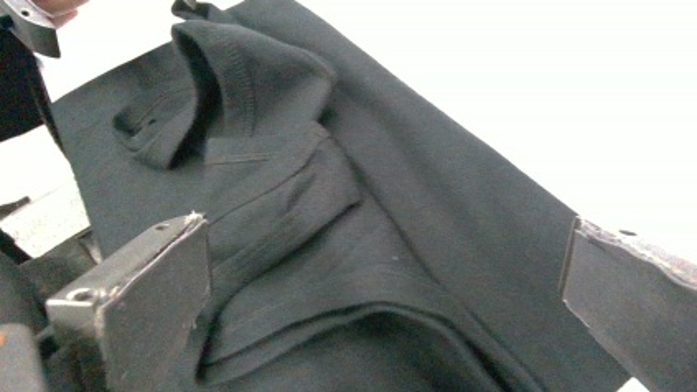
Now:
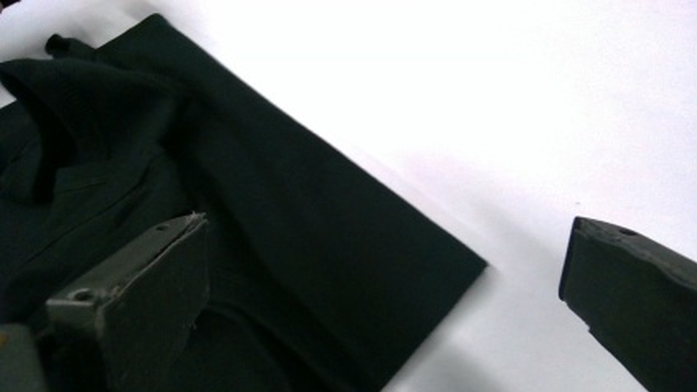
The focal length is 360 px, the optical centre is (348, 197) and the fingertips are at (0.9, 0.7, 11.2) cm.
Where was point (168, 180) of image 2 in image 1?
[339, 167]
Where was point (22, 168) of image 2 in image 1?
[165, 133]
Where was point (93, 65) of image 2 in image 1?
[258, 35]
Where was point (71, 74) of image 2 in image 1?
[242, 43]
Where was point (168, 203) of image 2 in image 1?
[341, 192]
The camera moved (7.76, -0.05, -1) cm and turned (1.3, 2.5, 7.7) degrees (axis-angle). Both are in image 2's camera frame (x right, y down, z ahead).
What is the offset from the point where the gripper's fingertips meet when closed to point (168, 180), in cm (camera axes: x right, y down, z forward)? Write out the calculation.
In image 1: (339, 167)
Lens distortion: small
Without the rotation = (339, 167) rotated by (-1.3, -2.5, -7.7) degrees = (320, 178)
Disparity in x = 320 - 168 = 152 px
Pixels from centre = 320 - 348 = -28 px
Depth = (focal length * move right - pixels from centre * move ahead) / disparity = (360 * 7.76 - (-28) * (-1)) / 152 = (2793.6 - 28) / 152 = 2765.6 / 152 = 18.2 cm
Right of the camera = (x - centre x) * depth / focal length = (168 - 348) * 18.2 / 360 = -9.1 cm
Down from the camera = (y - centre y) * depth / focal length = (180 - 197) * 18.2 / 360 = -0.9 cm
Offset = (right, down, depth) - fingertips = (-9.1, -0.9, 18.2) - (0.9, 0.7, 11.2) = (-10.0, -1.6, 7.0) cm
Between the fingers? no
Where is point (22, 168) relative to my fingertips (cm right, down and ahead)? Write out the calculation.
In image 1: (165, 133)
Lens distortion: small
Without the rotation = (165, 133) rotated by (-1.3, -2.5, -7.7) degrees = (139, 167)
Disparity in x = 139 - 22 = 117 px
Pixels from centre = 139 - 348 = -209 px
Depth = (focal length * move right - pixels from centre * move ahead) / disparity = (360 * 7.76 - (-209) * (-1)) / 117 = (2793.6 - 209) / 117 = 2584.6 / 117 = 22.1 cm
Right of the camera ≈ -20.3 cm
Down from the camera ≈ -1.8 cm
Offset = (right, down, depth) - fingertips = (-20.3, -1.8, 22.1) - (0.9, 0.7, 11.2) = (-21.2, -2.5, 10.9) cm
Between the fingers? no
